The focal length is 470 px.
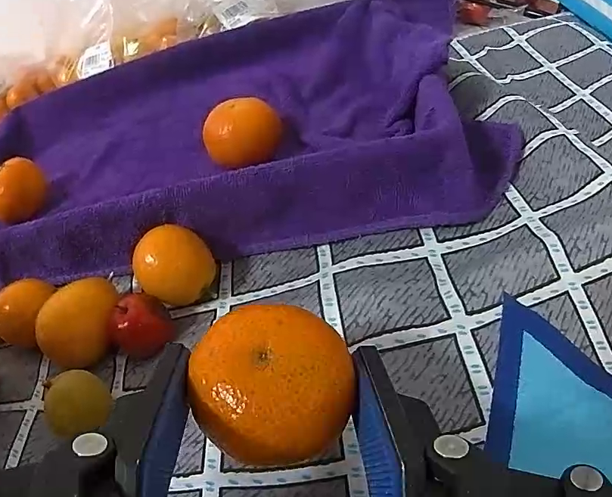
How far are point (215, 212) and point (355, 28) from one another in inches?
7.31

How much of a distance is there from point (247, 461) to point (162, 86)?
0.319m

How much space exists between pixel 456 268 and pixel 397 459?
10.1 cm

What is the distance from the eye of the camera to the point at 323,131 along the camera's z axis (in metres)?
0.240

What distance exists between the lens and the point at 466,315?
14.9 cm

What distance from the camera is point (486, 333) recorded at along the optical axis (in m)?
0.142

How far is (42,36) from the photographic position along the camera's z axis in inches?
18.69

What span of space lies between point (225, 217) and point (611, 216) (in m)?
0.152

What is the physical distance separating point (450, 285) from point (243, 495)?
98mm

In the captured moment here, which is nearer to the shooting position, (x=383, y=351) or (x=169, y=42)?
(x=383, y=351)

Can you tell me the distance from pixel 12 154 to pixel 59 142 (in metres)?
0.042

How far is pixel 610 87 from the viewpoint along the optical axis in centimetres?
20.7

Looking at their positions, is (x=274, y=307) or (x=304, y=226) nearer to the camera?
(x=274, y=307)

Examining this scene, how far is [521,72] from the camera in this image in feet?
0.825

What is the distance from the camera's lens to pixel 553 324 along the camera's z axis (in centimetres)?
13.5

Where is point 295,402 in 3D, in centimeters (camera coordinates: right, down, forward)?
(-0.2, 3.3, 9.6)

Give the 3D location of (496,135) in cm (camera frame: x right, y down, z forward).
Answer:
(9.1, -5.3, 20.5)

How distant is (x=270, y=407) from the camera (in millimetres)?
95

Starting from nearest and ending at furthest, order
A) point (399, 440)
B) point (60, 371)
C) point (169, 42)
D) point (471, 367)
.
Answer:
point (399, 440) → point (471, 367) → point (60, 371) → point (169, 42)

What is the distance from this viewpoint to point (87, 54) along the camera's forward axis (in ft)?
1.376

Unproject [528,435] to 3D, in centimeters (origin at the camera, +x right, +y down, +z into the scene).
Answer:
(6.4, 5.3, 11.4)

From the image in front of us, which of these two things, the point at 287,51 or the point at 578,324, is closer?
the point at 578,324

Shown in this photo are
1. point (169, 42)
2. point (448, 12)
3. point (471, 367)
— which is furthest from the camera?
point (169, 42)
